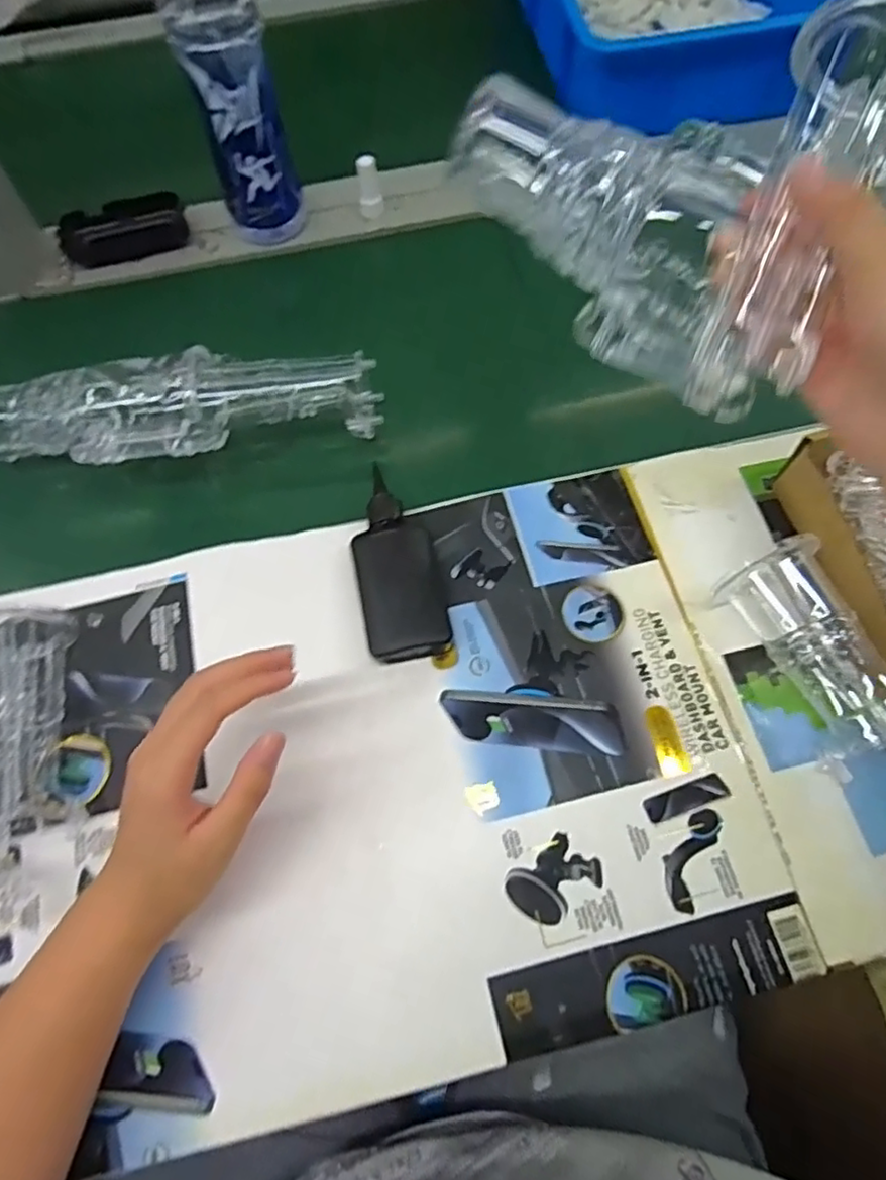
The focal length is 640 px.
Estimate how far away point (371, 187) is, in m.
0.58
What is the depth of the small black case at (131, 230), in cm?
59.0
